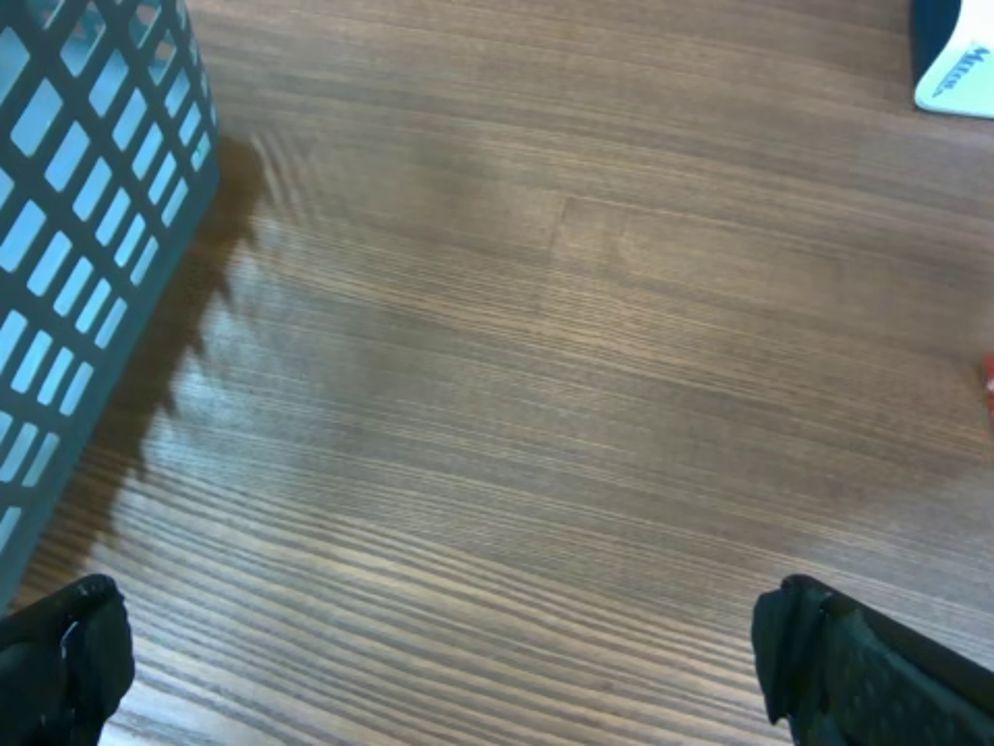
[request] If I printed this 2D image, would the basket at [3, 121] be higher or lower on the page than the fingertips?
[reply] higher
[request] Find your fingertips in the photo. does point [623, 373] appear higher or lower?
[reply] higher
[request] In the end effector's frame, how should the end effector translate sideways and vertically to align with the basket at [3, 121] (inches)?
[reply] left 5.8 inches / up 2.0 inches
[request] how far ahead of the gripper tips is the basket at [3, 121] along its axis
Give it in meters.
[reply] 0.162 meters
